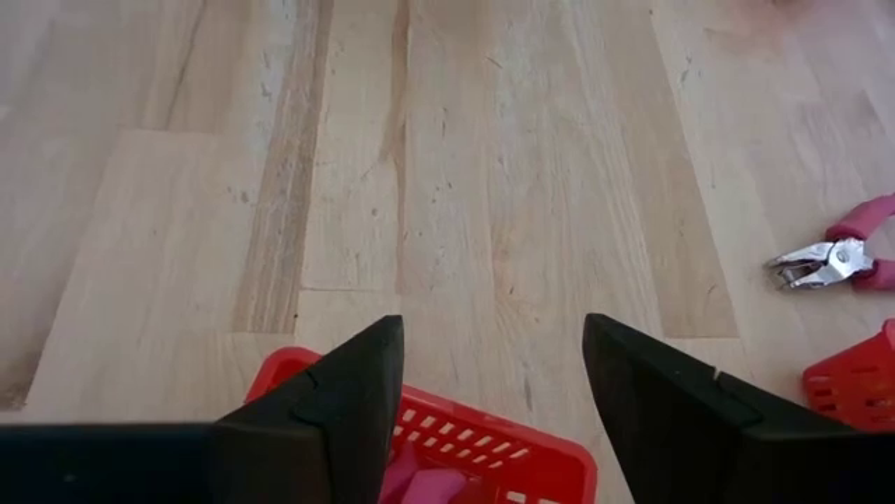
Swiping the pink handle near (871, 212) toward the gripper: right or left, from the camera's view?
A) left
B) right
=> A
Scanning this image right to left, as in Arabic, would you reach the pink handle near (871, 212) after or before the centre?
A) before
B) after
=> A
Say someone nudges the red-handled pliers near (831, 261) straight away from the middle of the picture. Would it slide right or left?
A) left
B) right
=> B
